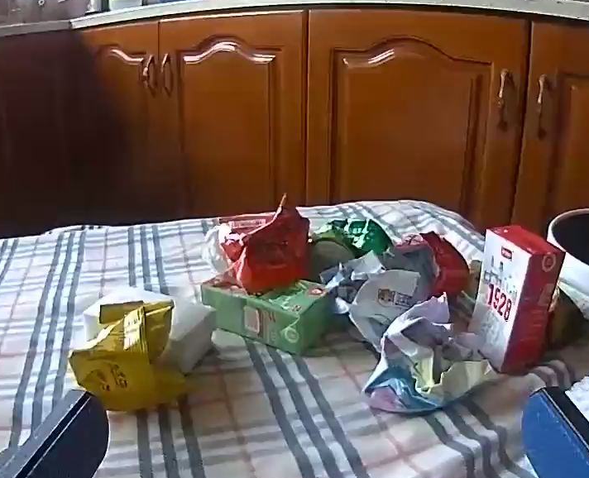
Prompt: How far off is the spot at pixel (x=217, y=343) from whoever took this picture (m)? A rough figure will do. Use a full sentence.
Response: The camera sees the spot at pixel (x=217, y=343) at a depth of 0.34m.

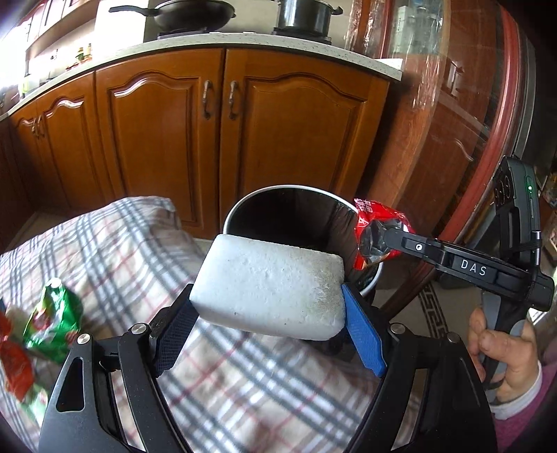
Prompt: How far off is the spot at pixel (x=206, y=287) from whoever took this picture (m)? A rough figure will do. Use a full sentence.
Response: The camera sees the spot at pixel (x=206, y=287) at a depth of 0.10m.

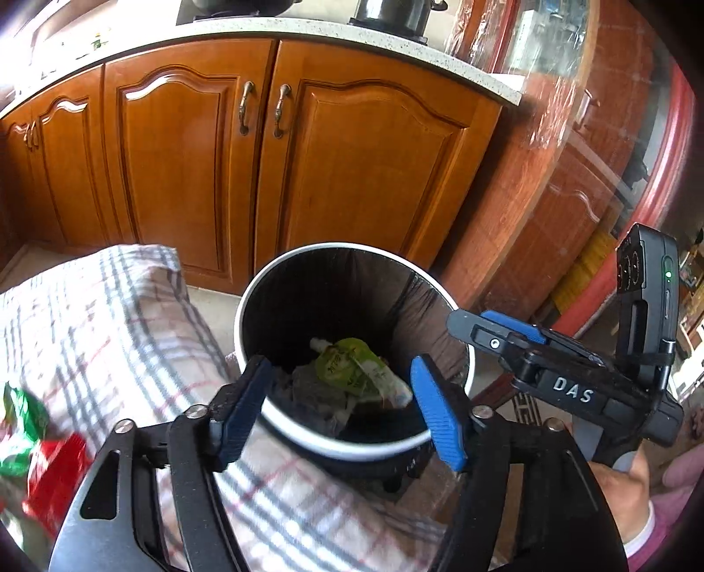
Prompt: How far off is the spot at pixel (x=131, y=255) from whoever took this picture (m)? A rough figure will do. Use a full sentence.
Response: The camera sees the spot at pixel (x=131, y=255) at a depth of 0.23m.

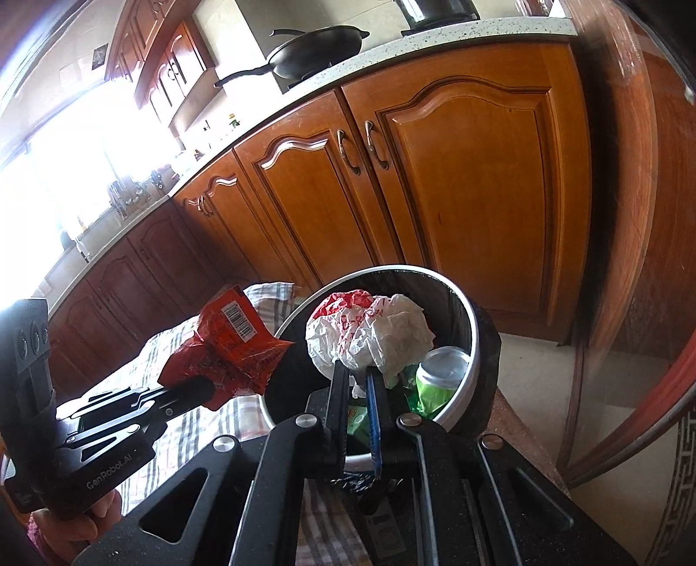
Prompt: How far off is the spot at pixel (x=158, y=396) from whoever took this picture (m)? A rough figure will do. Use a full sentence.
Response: The camera sees the spot at pixel (x=158, y=396) at a depth of 0.12m.

